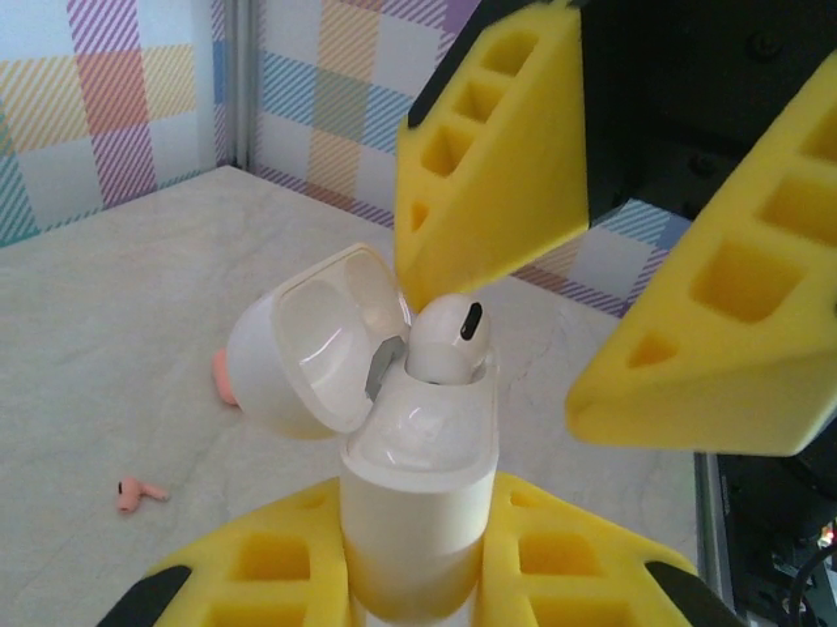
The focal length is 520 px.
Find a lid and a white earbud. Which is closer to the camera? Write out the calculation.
Lid: at (304, 345), depth ≈ 6.9 cm
White earbud: at (451, 329), depth ≈ 9.3 cm
Comparison: 6.9 < 9.3
Answer: lid
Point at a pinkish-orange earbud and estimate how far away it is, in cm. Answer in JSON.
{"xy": [132, 489], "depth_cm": 33.4}
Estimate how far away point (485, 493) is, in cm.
6.4
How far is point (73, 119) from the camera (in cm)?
57.1
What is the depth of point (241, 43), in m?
0.73
